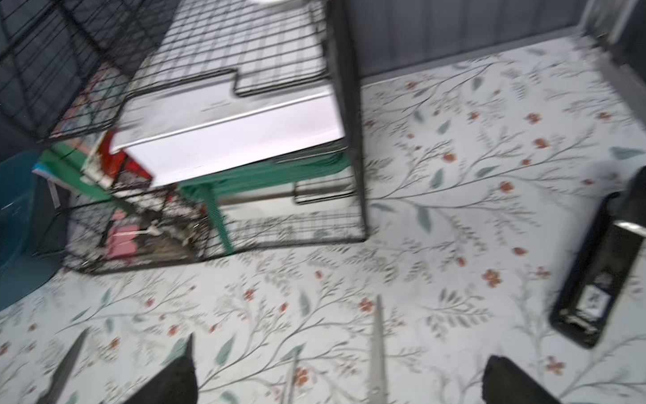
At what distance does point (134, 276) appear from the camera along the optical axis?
0.43 m

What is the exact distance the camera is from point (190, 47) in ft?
0.93

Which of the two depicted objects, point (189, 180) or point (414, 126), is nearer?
point (189, 180)

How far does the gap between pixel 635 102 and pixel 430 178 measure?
275 millimetres

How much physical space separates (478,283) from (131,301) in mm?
421

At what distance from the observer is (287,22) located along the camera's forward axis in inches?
10.31

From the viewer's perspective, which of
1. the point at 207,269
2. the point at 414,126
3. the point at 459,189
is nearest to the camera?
the point at 459,189

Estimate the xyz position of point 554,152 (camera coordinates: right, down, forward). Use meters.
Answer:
(0.284, -0.056, 0.346)

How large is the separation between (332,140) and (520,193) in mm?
247

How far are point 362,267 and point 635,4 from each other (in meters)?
0.47

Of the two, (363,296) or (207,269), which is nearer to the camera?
(363,296)

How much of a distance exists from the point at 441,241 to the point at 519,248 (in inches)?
3.12

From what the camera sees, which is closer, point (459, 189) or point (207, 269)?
point (459, 189)

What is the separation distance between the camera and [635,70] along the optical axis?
36.5 cm

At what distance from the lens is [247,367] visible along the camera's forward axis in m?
0.32

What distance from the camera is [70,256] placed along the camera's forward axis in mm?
483

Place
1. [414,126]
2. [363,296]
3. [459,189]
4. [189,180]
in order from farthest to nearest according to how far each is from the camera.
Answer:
[414,126] > [459,189] > [363,296] > [189,180]

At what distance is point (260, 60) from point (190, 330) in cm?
28.9

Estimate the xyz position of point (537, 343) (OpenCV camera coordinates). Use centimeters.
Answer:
(19.3, 11.8, 25.5)

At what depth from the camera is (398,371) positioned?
0.28m

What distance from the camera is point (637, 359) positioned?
0.750 feet

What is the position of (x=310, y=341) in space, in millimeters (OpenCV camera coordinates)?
(-12, 135, 315)

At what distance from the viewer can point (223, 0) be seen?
0.32 metres
